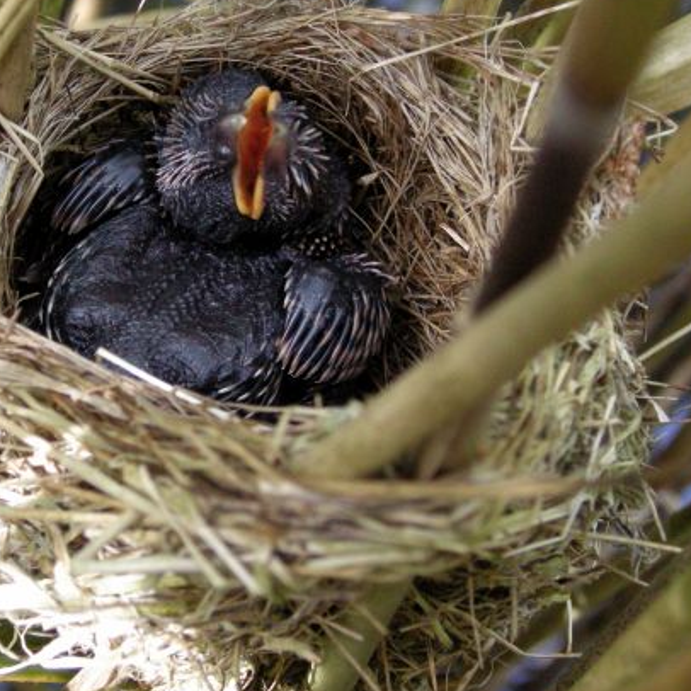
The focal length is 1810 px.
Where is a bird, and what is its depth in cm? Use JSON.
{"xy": [217, 251], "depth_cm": 29.0}
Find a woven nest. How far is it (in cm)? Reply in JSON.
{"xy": [206, 477], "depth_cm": 21.1}
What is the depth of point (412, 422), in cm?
17.2
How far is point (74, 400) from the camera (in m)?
0.22
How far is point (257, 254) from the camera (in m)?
0.29
